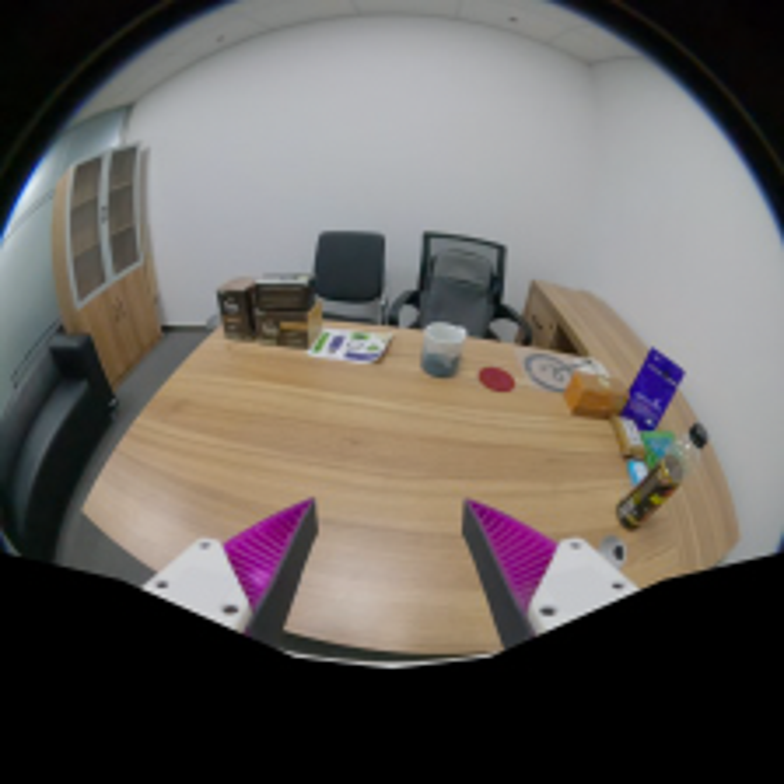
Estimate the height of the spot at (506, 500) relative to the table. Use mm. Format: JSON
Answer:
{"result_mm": 0}
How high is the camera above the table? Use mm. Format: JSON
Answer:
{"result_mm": 402}
